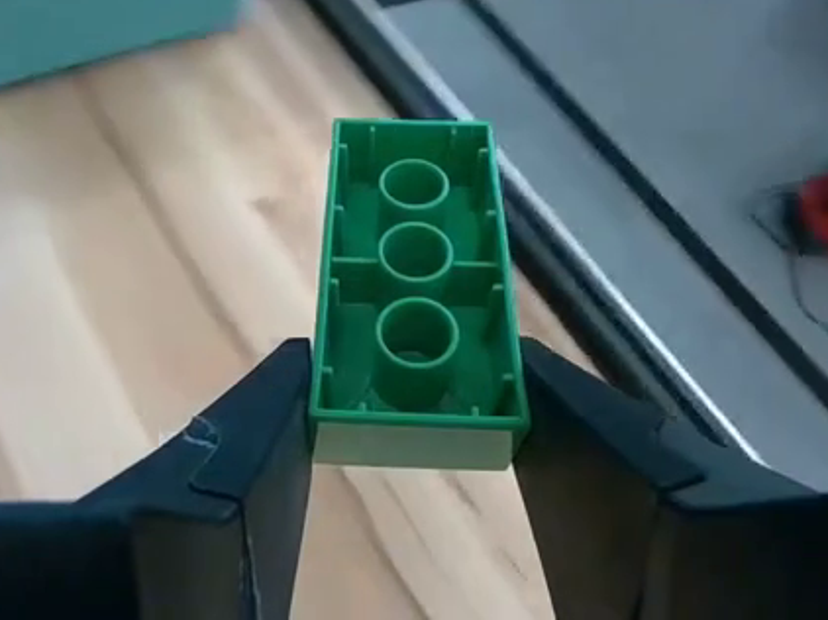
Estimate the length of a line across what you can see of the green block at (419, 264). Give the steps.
True size: about 6.4 cm
Opposite edges: (419, 122), (419, 465)
Apparent size = 465 - 122 = 343 px
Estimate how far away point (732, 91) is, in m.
1.877
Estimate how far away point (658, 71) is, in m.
1.851
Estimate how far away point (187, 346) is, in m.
0.260
